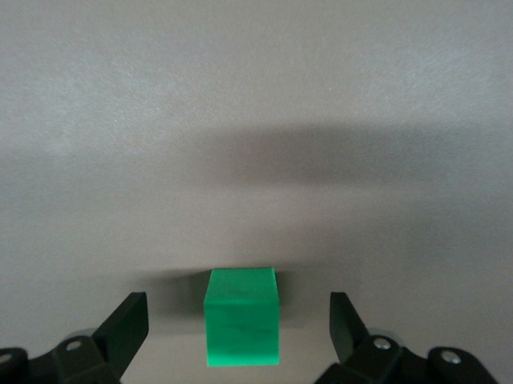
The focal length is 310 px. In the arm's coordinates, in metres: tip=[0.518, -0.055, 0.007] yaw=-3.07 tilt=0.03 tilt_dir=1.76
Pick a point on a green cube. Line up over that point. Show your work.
Green cube: pixel (241, 304)
Going straight down, the gripper lands at: (239, 312)
Error right in the image ≈ 0.003 m
Error up in the image ≈ 0.018 m
Image right, in the arm's axes = (cos(yaw), sin(yaw)) = (cos(-3.07), sin(-3.07)) = (-0.997, -0.072)
Image up, in the arm's axes = (-sin(yaw), cos(yaw)) = (0.072, -0.997)
Move = error right × image right + error up × image up = 0.003 × (-0.997, -0.072) + 0.018 × (0.072, -0.997) = (-0.002, -0.018) m
Goal = tip + move = (0.518, -0.055) + (-0.002, -0.018) = (0.516, -0.073) m
Distance to move = √((-0.002)² + (-0.018)²) = 0.018 m
Lined up before moving (within 0.02 m)? 0.018 < 0.02, so yes
